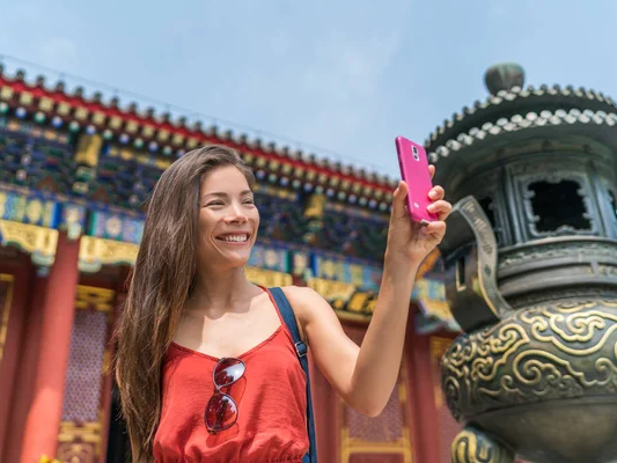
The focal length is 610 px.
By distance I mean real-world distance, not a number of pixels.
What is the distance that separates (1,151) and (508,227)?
459 centimetres

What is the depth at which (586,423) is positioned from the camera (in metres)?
2.78

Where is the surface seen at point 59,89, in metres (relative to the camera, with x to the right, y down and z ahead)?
(-2.15, -1.22, 5.27)

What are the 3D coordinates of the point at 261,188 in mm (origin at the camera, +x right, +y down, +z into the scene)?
(-512, -469, 6571)

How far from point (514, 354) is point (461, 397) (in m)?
0.40

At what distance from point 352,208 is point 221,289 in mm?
5990

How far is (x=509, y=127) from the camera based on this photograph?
352cm

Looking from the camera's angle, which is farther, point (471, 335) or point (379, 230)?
point (379, 230)

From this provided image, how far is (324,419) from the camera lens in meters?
7.47

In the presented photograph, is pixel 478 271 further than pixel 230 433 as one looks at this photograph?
Yes

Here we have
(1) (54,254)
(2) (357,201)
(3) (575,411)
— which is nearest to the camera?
(3) (575,411)

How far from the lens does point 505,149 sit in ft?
12.0

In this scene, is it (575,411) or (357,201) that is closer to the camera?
(575,411)

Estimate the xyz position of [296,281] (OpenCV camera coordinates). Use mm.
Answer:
(-134, 583, 7042)

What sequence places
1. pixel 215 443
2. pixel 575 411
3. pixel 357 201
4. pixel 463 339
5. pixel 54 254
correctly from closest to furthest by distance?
pixel 215 443 < pixel 575 411 < pixel 463 339 < pixel 54 254 < pixel 357 201

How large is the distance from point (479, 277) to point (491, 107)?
113cm

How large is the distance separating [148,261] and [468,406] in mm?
2341

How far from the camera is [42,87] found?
5.22 metres

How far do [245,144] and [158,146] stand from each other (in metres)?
0.85

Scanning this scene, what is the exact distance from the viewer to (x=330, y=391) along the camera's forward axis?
7813 millimetres

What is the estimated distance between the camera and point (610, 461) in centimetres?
296

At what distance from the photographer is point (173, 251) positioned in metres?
1.15

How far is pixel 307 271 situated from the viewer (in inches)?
279
